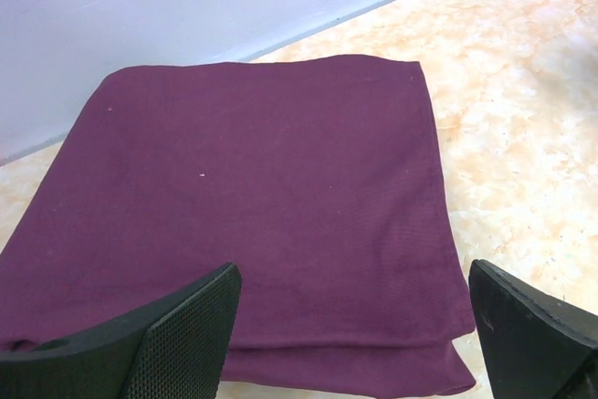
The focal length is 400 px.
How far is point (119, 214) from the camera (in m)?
0.34
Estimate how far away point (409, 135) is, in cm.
36.2
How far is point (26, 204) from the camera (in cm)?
43.6
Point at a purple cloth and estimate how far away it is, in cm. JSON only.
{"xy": [260, 166], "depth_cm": 37.3}
